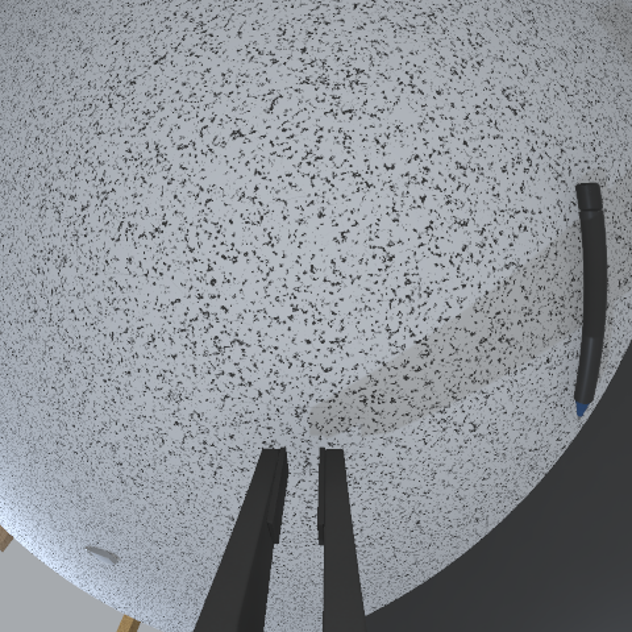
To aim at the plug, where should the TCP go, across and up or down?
left: 201 millimetres / down: 181 millimetres
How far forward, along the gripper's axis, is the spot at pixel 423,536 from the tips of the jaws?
9 millimetres
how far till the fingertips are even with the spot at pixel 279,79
12 millimetres
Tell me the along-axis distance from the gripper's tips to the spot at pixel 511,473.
10 millimetres
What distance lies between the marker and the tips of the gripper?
136 millimetres
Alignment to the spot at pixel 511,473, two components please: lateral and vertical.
right: 109 millimetres / down: 33 millimetres
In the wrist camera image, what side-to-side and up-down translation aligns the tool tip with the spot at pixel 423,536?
right: 67 millimetres / down: 81 millimetres
